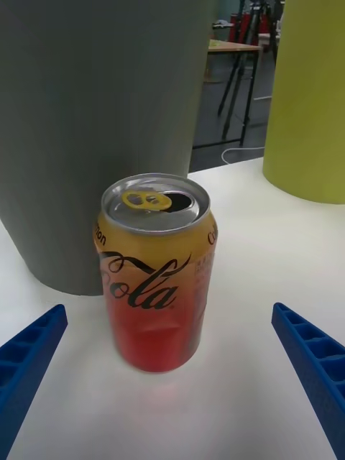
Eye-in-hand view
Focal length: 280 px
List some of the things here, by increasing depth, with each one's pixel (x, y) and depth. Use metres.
1. red yellow soda can: [155, 235]; 0.122 m
2. wooden top table: [225, 49]; 2.089 m
3. black tripod: [259, 8]; 2.679 m

